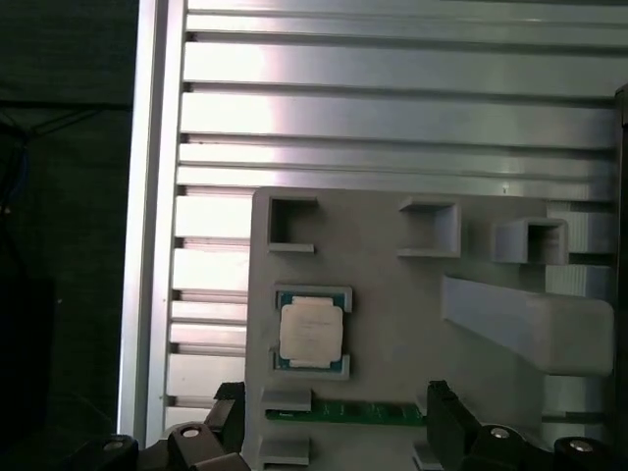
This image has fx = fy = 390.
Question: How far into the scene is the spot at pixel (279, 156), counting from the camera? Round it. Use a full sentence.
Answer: The spot at pixel (279, 156) is at a depth of 30 cm.

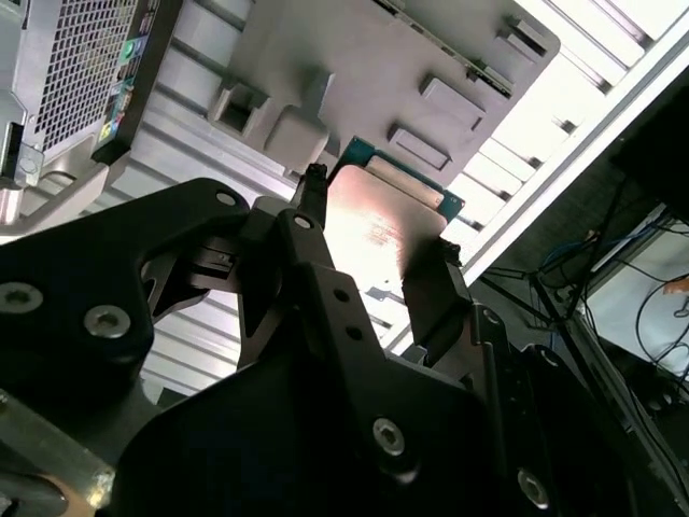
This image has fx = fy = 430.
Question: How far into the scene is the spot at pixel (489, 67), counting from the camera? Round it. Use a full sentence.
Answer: The spot at pixel (489, 67) is at a depth of 32 cm.

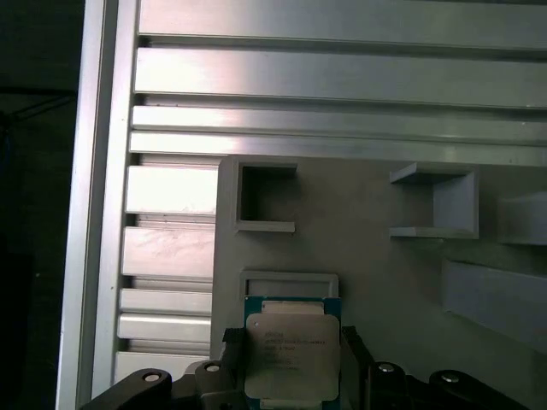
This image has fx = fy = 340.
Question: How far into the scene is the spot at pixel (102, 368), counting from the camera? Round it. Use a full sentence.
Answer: The spot at pixel (102, 368) is at a depth of 21 cm.

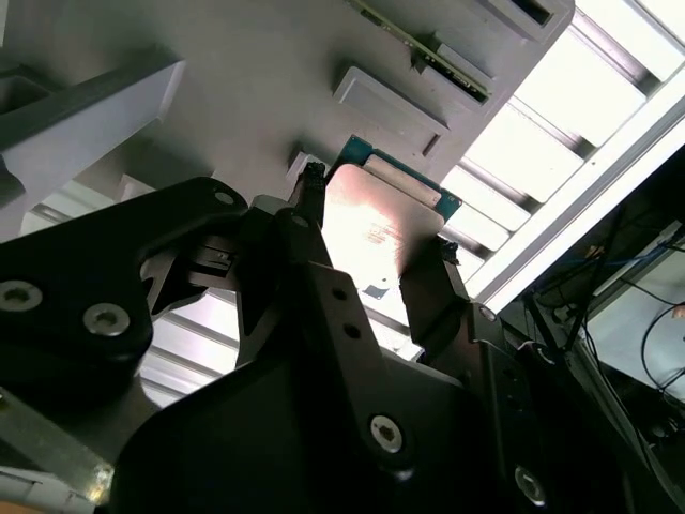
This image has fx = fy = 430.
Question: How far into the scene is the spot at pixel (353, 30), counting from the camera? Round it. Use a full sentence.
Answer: The spot at pixel (353, 30) is at a depth of 19 cm.

